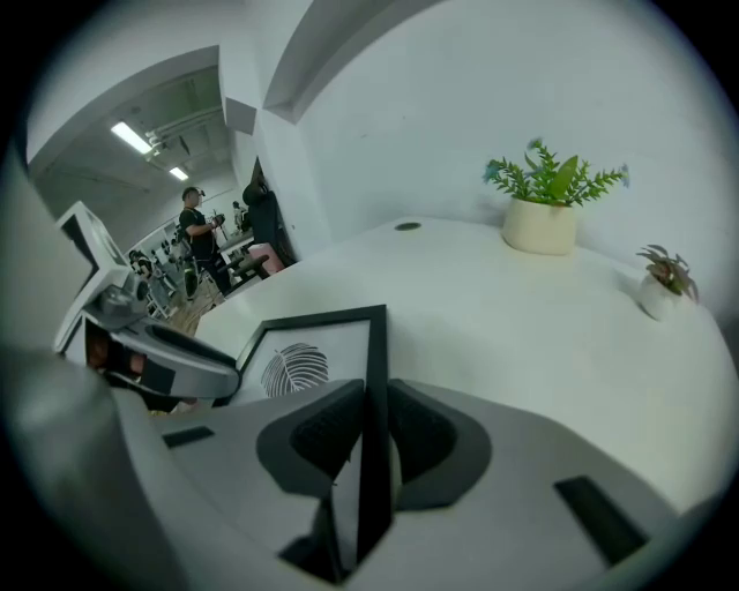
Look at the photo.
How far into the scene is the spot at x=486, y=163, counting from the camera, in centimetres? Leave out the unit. 28.5
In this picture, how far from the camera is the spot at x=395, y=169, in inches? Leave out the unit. 18.4
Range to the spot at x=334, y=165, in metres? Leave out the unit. 0.670
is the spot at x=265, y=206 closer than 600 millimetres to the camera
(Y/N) N.
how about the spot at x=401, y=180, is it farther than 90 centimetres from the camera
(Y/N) N.
